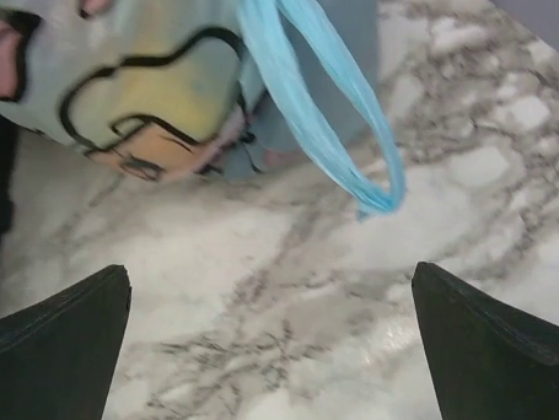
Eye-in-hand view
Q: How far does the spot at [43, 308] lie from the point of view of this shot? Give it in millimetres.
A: About 108 millimetres from the camera.
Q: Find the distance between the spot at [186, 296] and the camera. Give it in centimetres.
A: Its depth is about 28.2 centimetres.
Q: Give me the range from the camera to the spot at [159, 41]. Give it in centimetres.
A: It's roughly 19.1 centimetres from the lens.
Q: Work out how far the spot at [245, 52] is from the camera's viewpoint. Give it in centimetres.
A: 21.3 centimetres, roughly.
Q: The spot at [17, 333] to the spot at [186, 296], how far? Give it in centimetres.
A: 19.0 centimetres or so.
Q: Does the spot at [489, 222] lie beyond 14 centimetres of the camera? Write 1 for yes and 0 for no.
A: 1
